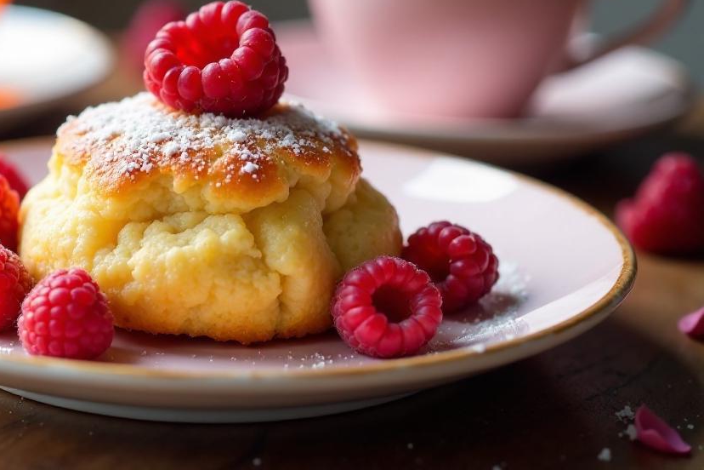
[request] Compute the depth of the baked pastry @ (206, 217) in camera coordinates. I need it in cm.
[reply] 35.9
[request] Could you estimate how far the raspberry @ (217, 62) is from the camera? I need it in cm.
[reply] 36.5
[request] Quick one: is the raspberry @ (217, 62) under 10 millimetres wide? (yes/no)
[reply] No
